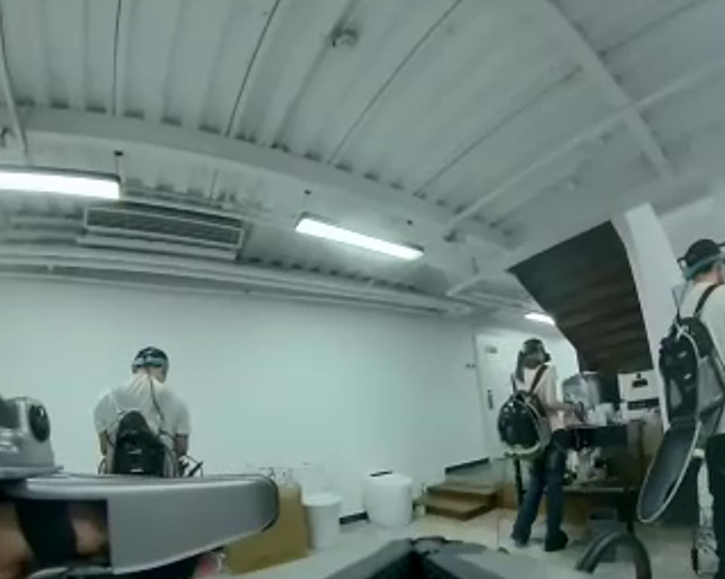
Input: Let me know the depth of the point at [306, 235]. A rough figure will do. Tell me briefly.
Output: 3.4 metres or so.
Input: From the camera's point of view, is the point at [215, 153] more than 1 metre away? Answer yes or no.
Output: yes
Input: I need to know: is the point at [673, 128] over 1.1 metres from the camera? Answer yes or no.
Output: yes
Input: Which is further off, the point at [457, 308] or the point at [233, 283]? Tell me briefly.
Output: That's the point at [457, 308].
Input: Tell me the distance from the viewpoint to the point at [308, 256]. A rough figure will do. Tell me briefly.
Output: I'd estimate 3.8 metres.
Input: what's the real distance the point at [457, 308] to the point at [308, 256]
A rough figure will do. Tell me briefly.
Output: Just about 2.0 metres.
